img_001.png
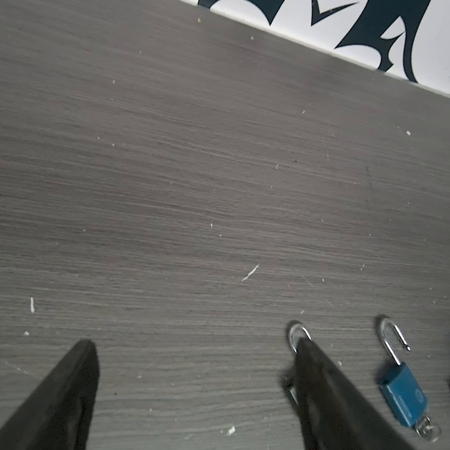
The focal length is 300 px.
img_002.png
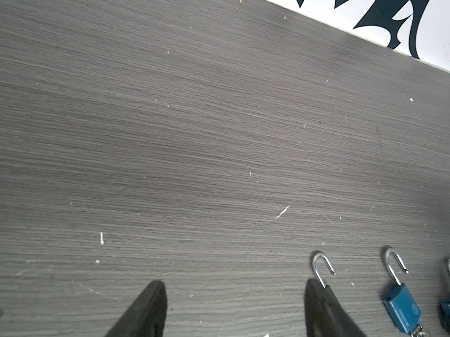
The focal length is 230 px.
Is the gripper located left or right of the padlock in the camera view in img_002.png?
left
